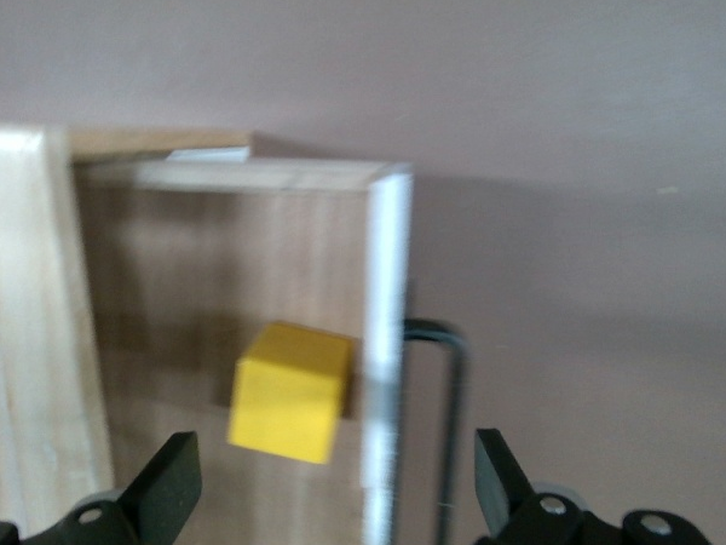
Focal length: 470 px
point [686, 230] z-depth	34 centimetres
point [304, 518] z-depth	27 centimetres
point [583, 369] z-depth	38 centimetres
point [218, 32] z-depth	35 centimetres
point [408, 493] z-depth	45 centimetres
point [44, 51] z-depth	38 centimetres
depth at point [67, 509]	24 centimetres
